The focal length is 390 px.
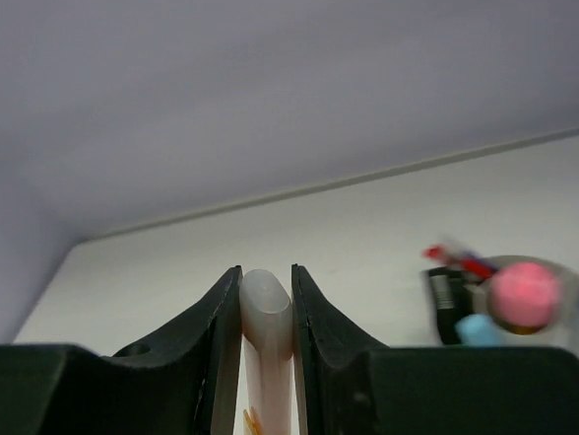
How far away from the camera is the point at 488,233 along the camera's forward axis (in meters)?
0.532

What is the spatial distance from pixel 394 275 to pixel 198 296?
1.061ft

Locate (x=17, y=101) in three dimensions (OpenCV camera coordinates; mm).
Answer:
(-516, -220, 724)

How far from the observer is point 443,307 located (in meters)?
0.303

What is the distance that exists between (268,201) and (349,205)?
0.587 feet

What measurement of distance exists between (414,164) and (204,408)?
67.6cm

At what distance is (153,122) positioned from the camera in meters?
0.721

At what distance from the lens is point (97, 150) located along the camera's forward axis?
785 millimetres

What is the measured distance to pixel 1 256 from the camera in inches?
29.03

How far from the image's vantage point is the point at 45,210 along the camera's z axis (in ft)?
2.770

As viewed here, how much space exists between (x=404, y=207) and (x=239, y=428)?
0.398 m

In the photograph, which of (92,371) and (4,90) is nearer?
(92,371)

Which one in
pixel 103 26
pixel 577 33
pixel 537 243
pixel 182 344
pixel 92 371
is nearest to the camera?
pixel 92 371

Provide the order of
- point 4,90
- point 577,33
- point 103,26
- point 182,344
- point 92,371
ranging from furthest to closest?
point 4,90
point 103,26
point 577,33
point 182,344
point 92,371

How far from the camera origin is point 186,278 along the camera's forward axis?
2.275 feet

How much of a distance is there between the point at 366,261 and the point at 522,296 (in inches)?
10.89

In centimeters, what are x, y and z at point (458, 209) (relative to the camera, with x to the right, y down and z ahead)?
(25.0, -1.1, 58.1)

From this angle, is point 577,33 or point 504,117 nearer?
point 577,33

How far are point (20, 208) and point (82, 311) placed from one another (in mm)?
262

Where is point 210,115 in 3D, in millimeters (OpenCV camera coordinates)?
(-142, -181, 696)

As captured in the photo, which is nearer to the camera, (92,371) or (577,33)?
(92,371)

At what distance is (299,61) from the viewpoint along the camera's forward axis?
1.990ft

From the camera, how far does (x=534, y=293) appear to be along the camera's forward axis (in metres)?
0.304
